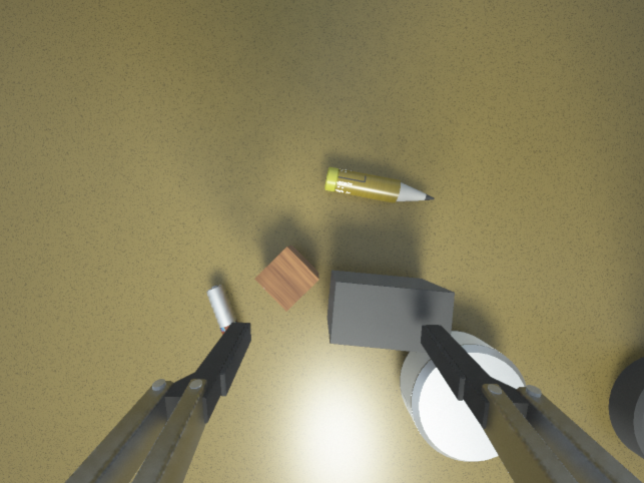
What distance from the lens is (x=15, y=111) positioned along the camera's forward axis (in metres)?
0.209

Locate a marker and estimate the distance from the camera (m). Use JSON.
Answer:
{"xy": [372, 186], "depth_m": 0.198}

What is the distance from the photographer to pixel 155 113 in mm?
211

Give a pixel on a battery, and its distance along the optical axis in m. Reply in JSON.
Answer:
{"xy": [221, 307], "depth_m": 0.203}

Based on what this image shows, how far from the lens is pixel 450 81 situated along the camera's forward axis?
21.5cm

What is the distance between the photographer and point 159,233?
8.44 inches

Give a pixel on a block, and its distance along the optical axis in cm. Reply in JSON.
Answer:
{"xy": [385, 310], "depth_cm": 16.7}

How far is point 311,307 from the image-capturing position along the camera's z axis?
0.717ft

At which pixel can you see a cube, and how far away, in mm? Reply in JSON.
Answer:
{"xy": [287, 278], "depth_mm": 184}

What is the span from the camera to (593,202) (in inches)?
8.67

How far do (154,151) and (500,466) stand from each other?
1.301ft

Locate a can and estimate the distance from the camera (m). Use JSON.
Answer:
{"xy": [442, 407], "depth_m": 0.187}

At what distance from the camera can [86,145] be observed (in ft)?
0.692

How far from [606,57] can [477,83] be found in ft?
0.361

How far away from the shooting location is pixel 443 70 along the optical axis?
0.704ft

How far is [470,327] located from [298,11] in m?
0.305

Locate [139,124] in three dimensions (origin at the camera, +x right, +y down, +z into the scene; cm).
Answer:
(-15.7, -10.1, 21.1)

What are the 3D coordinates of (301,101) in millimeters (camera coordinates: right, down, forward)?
(-18, -120, 213)

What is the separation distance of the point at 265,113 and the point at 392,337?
0.199m
